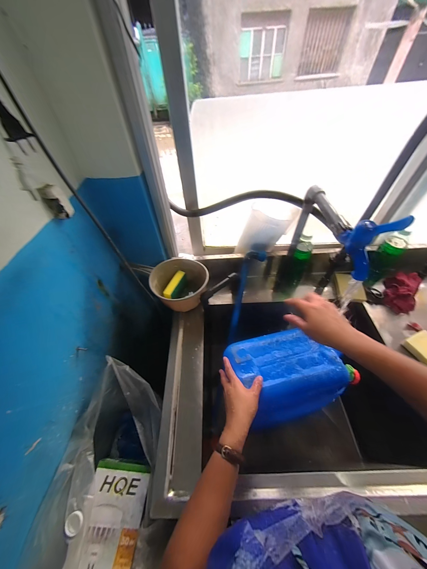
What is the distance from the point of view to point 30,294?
35.3 cm

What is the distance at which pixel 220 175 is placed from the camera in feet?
2.038

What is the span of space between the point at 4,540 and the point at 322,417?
0.846 metres

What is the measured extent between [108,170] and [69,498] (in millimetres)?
764

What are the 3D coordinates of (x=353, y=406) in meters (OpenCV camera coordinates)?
(0.499, 0.438, 0.721)

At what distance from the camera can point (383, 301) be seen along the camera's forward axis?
65.0 centimetres

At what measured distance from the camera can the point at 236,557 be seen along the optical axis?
218 millimetres

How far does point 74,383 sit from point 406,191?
1.017 metres

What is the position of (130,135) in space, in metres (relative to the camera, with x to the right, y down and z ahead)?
(-0.185, -0.330, 0.448)

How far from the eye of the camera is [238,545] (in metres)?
0.227

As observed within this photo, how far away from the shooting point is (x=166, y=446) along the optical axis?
1.499 feet

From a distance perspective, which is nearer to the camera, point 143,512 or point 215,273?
point 143,512

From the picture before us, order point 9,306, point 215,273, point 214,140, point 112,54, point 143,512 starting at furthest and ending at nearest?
point 215,273
point 214,140
point 143,512
point 112,54
point 9,306

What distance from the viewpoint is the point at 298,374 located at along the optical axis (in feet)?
1.547

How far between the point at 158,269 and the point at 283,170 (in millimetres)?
473

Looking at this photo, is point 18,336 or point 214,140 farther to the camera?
point 214,140

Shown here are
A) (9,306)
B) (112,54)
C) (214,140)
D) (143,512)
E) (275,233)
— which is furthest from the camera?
(275,233)

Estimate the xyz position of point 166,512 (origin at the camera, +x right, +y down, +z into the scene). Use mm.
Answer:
(-90, 439, 388)

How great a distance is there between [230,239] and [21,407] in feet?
2.325

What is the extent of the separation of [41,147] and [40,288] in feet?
0.767

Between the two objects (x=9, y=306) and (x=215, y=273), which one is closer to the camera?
(x=9, y=306)

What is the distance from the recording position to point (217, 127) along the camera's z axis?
0.523 meters

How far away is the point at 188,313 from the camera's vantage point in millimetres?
667
